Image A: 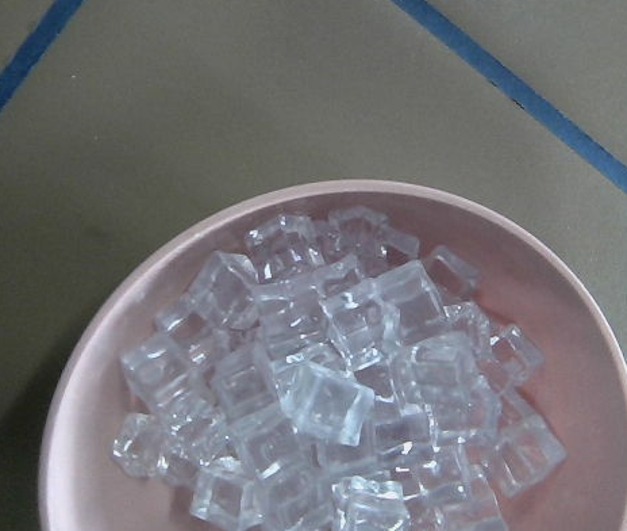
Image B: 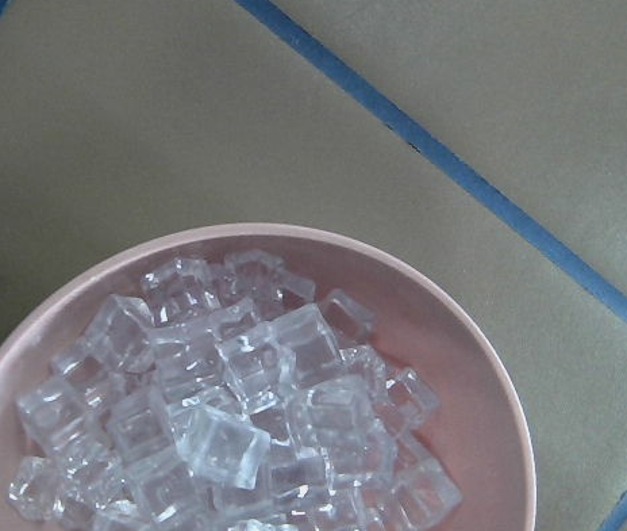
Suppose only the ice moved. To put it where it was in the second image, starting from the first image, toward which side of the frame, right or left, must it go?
left

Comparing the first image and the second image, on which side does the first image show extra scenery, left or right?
left

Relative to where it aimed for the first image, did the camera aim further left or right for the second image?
right

